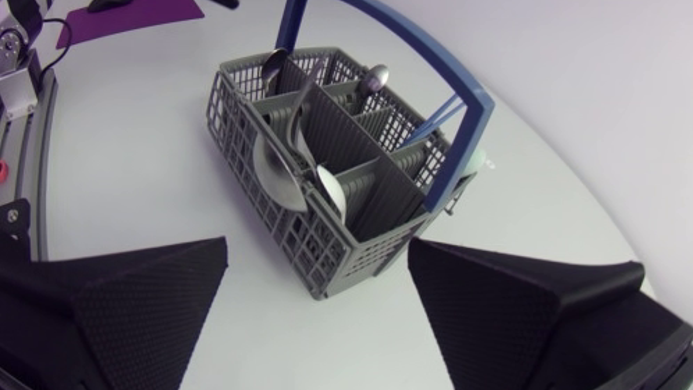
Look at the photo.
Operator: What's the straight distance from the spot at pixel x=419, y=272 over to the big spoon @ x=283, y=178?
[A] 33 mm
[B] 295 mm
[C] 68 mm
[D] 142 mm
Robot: D
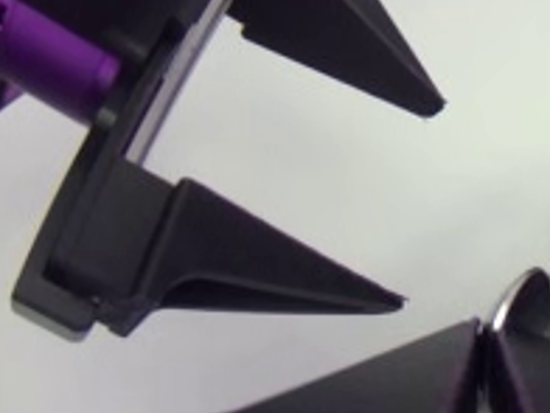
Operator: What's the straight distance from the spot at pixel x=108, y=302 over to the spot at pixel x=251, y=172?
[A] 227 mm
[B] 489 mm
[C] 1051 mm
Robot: A
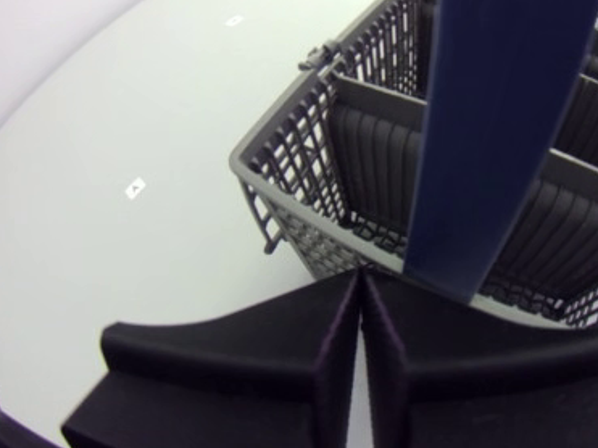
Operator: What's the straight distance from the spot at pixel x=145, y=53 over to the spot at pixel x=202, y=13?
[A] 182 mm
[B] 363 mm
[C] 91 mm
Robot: C
